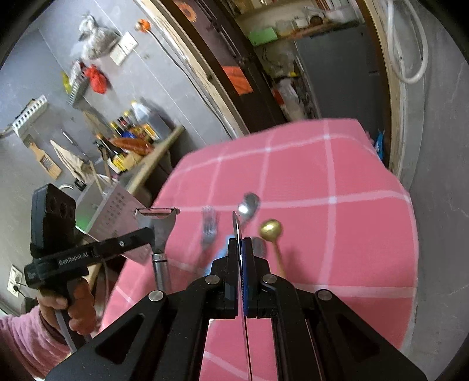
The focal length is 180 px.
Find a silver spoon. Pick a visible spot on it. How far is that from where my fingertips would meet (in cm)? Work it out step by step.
Where the fingertips would meet: at (237, 247), depth ≈ 12.9 cm
Silver spoon: at (248, 208), depth ≈ 24.5 cm
Forward = object depth - fingertip depth = 24.5 - 12.9 = 11.6 cm
Right of the fingertips ≈ 1.6 cm
Down from the fingertips ≈ -2.2 cm
Distance = sqrt(forward^2 + right^2 + down^2) = sqrt(11.6^2 + 1.6^2 + (-2.2)^2) = 11.9 cm
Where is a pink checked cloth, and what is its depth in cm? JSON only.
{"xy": [318, 176], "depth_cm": 21.6}
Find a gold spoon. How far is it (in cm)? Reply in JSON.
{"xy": [271, 229], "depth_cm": 20.9}
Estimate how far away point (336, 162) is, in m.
0.208
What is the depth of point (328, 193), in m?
0.197
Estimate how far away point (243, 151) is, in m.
0.325
